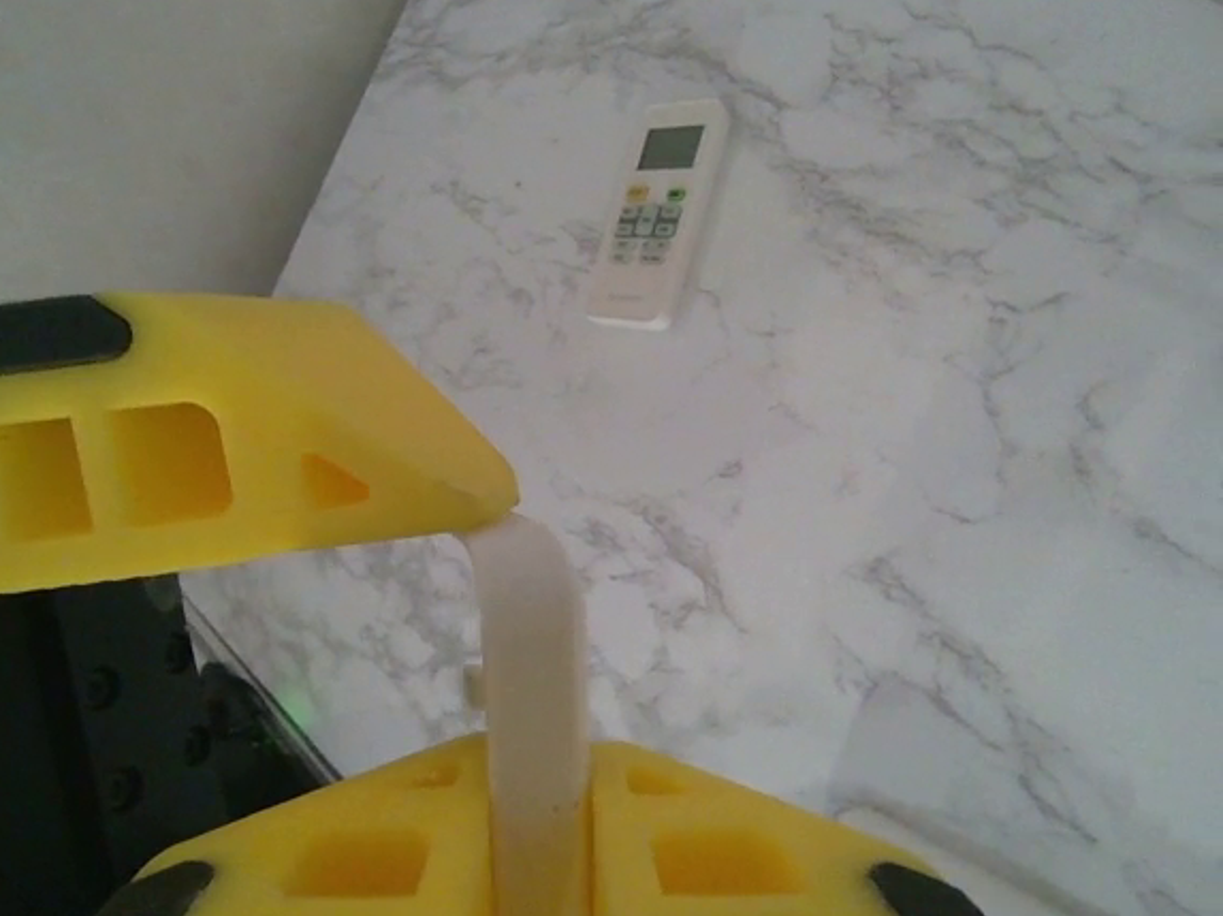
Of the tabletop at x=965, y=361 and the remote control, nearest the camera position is the tabletop.
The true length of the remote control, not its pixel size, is 134 mm.
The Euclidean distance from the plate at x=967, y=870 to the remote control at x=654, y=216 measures 338 mm.
